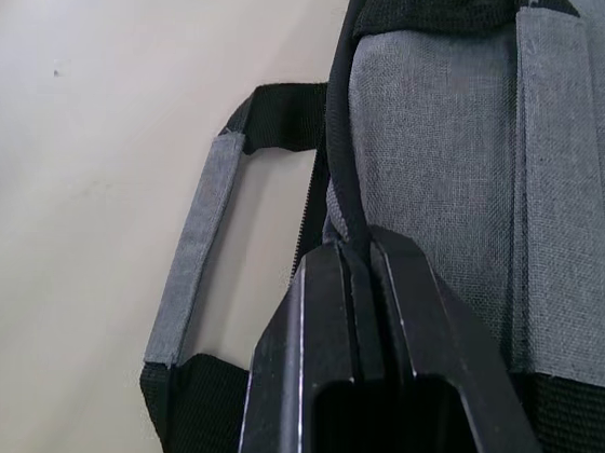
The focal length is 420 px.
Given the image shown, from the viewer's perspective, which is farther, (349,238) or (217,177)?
(217,177)

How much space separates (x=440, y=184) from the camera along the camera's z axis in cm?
10.5

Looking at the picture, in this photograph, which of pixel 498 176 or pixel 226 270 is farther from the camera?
pixel 226 270

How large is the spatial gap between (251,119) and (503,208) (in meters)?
0.12

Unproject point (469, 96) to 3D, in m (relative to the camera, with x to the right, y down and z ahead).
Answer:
(0.045, -0.035, 0.113)

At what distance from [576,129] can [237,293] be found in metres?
0.12

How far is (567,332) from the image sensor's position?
3.17 inches

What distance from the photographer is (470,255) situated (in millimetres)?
97

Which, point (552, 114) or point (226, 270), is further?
point (226, 270)

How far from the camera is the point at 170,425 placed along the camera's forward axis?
136 mm

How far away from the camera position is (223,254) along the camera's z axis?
0.17 meters

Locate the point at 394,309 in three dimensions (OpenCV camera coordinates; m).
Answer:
(0.014, 0.012, 0.064)

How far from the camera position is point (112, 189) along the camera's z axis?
0.19 m

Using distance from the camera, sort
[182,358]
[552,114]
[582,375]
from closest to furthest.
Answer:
1. [582,375]
2. [552,114]
3. [182,358]

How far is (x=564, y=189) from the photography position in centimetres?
9.3

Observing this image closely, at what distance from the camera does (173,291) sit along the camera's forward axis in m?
0.16

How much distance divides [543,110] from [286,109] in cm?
11.0

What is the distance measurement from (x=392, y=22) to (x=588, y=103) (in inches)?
2.31

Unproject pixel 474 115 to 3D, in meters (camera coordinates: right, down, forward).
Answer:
(0.046, -0.029, 0.111)

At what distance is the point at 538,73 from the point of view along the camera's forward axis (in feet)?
0.35

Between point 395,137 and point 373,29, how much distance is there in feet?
0.13

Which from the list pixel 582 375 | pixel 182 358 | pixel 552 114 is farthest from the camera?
pixel 182 358

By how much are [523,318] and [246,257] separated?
0.10 meters
